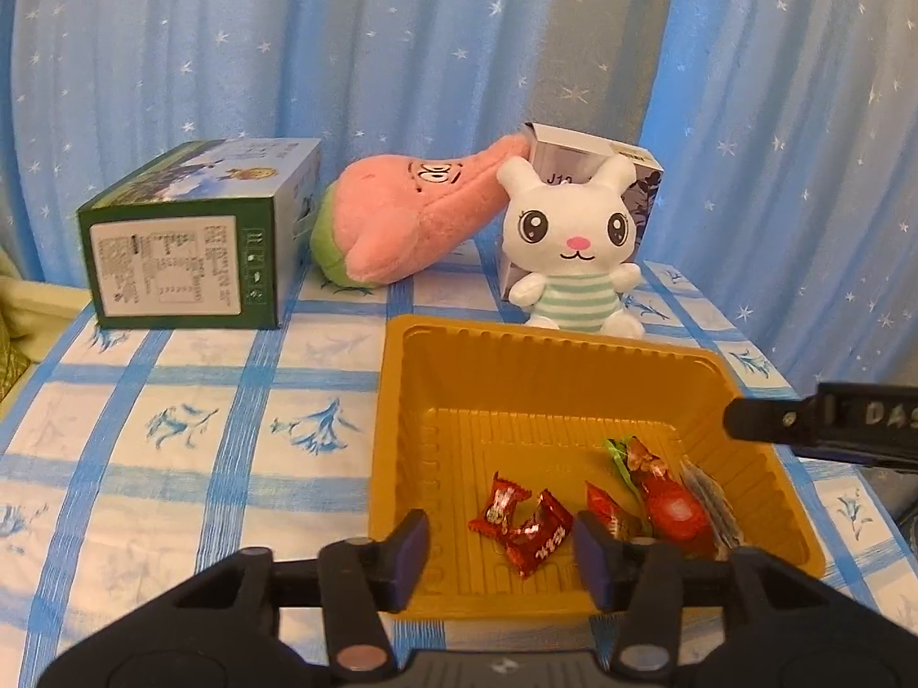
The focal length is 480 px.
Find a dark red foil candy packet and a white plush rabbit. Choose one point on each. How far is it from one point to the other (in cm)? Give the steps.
Dark red foil candy packet: at (529, 543), depth ≈ 28.0 cm
White plush rabbit: at (572, 235), depth ≈ 39.5 cm
Offset in the image plane ≈ 23.3 cm
Depth offset = 39.5 - 28.0 = 11.5 cm
Total distance = √(offset in the image plane² + depth offset²) = √(23.3² + 11.5²) = 26.0 cm
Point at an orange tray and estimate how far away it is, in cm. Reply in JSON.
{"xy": [471, 401], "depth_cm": 36.7}
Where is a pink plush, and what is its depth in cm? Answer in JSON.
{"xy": [399, 212], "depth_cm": 42.5}
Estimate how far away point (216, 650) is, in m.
0.054
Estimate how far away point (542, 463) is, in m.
0.349
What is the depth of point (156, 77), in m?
0.509
